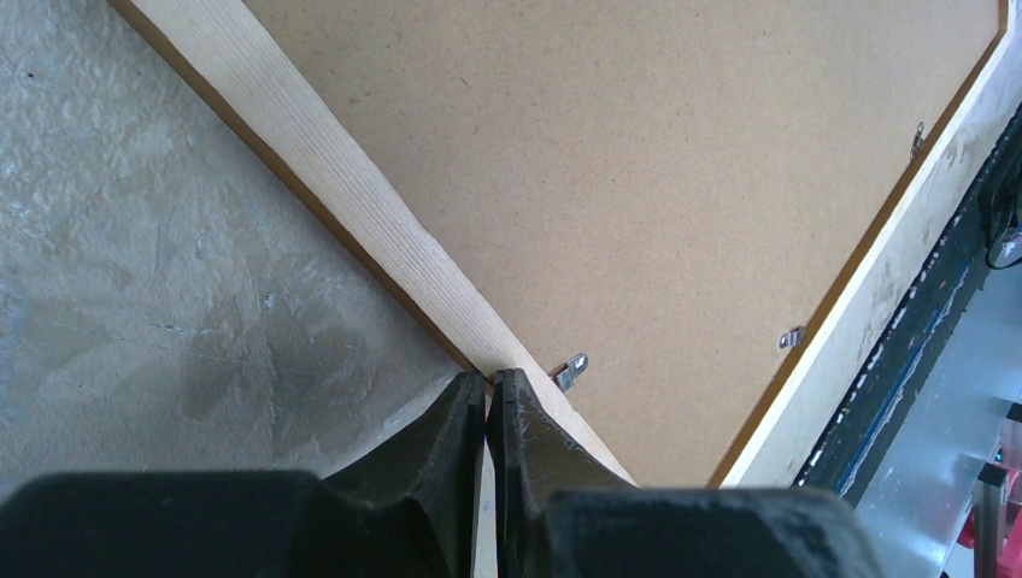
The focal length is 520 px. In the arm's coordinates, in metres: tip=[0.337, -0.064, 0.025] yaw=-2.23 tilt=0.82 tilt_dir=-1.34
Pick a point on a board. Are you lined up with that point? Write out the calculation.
Board: at (640, 153)
Going straight down, the gripper lands at: (475, 371)
Gap right in the picture ≈ 0.065 m
Gap up in the picture ≈ 0.066 m
Picture right, in the arm's axes = (cos(yaw), sin(yaw)) = (cos(-2.23), sin(-2.23)) = (-0.612, -0.790)
Picture up, in the arm's axes = (-sin(yaw), cos(yaw)) = (0.790, -0.612)
Move = gap right × picture right + gap up × picture up = 0.065 × (-0.612, -0.790) + 0.066 × (0.790, -0.612) = (0.012, -0.092) m
New position = tip + move = (0.337, -0.064) + (0.012, -0.092) = (0.349, -0.156) m
Length of the move = √(0.012² + (-0.092)²) = 0.093 m
Lined up (within 0.02 m)? 0.093 ≥ 0.02, so no
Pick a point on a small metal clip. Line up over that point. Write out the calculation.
Small metal clip: at (576, 364)
Going straight down, the gripper lands at: (475, 371)
Gap right in the picture ≈ 0.041 m
Gap up in the picture ≈ -0.007 m
Picture right, in the arm's axes = (cos(yaw), sin(yaw)) = (cos(-2.23), sin(-2.23)) = (-0.612, -0.790)
Picture up, in the arm's axes = (-sin(yaw), cos(yaw)) = (0.790, -0.612)
Move = gap right × picture right + gap up × picture up = 0.041 × (-0.612, -0.790) + (-0.007) × (0.790, -0.612) = (-0.031, -0.028) m
New position = tip + move = (0.337, -0.064) + (-0.031, -0.028) = (0.306, -0.092) m
Length of the move = √((-0.031)² + (-0.028)²) = 0.042 m
Lined up already (within 0.02 m)? 0.042 ≥ 0.02, so no
